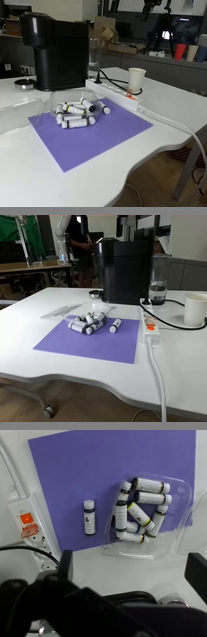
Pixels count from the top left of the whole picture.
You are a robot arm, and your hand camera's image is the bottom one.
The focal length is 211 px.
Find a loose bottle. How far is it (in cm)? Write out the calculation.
Location: (90, 517)
Edge pixels: (88, 499), (90, 534)
Size in pixels = sqrt((90 - 88)**2 + (534 - 499)**2) = 35 px
True size ~ 7.8 cm
Distance from the camera = focal length * true size / size in pixels = 211 * 7.8 / 35 = 47.0 cm
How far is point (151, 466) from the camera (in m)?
0.439
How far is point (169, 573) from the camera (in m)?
0.585
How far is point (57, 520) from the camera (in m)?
0.470
